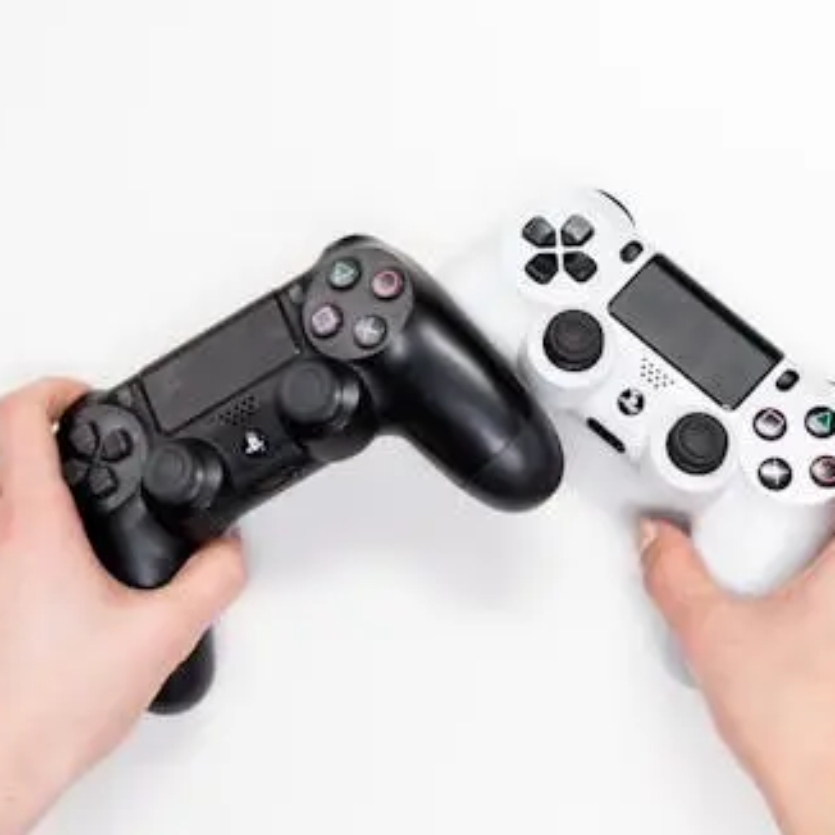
Estimate depth: the black game controller at pixel (293, 421).
Options: 76 cm | 671 cm | 157 cm | 324 cm
-> 76 cm
The surface at (690, 101): more than 180 cm from the lens or not?
Options: Yes | No
-> No
Find the real distance, not the image one, between the surface at (805, 49) and the touchpad at pixel (218, 364).
Options: 109 cm | 55 cm | 28 cm | 213 cm
-> 28 cm
Can you tell if the touchpad at pixel (218, 364) is closer to the camera than the surface at (805, 49)?
Options: No | Yes
-> Yes
